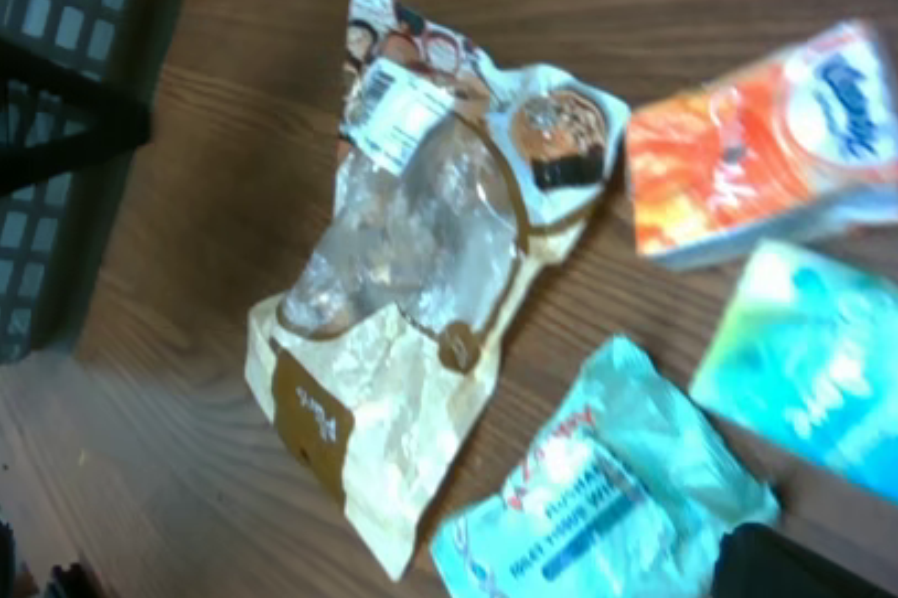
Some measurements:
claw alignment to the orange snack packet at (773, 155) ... 11 centimetres to the right / 2 centimetres up
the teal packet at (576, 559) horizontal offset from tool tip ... 6 centimetres to the right
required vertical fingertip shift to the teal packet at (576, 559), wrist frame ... 10 centimetres down
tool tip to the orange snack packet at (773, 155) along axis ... 13 centimetres
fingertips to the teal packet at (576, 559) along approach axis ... 10 centimetres
